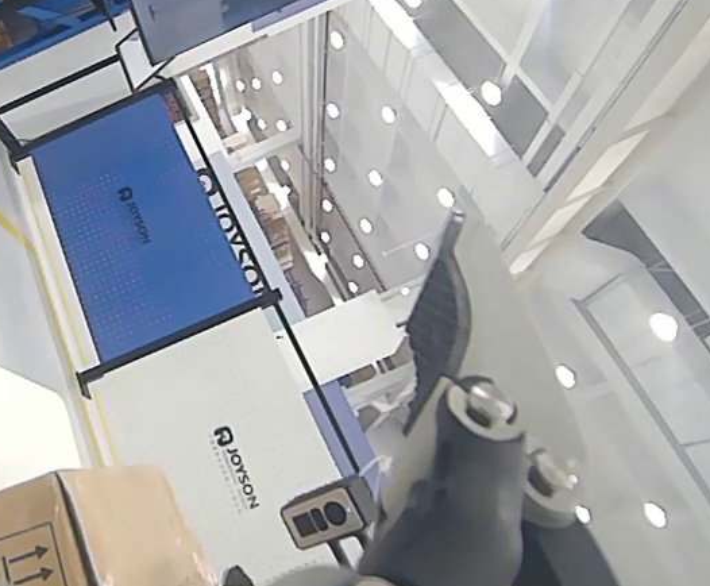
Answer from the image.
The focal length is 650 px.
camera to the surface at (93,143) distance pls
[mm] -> 3584 millimetres
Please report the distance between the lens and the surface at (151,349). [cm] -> 328.3 centimetres
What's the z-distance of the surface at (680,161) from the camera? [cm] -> 591.6 centimetres
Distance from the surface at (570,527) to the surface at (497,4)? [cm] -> 593.5 centimetres
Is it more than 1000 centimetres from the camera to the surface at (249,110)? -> No
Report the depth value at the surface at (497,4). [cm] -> 544.3 centimetres
